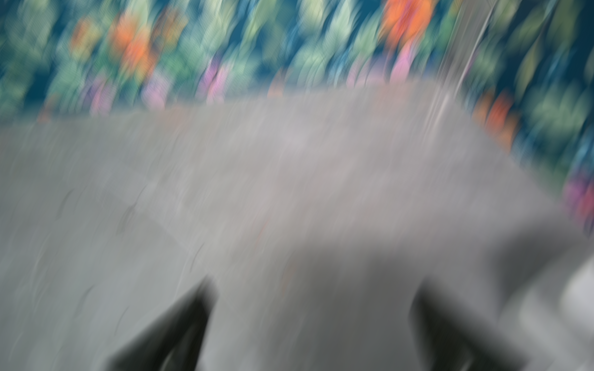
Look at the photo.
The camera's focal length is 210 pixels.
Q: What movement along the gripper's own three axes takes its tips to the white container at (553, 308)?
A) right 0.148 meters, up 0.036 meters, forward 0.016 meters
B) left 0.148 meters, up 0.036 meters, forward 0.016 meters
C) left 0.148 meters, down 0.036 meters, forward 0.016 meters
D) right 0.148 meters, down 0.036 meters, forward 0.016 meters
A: D
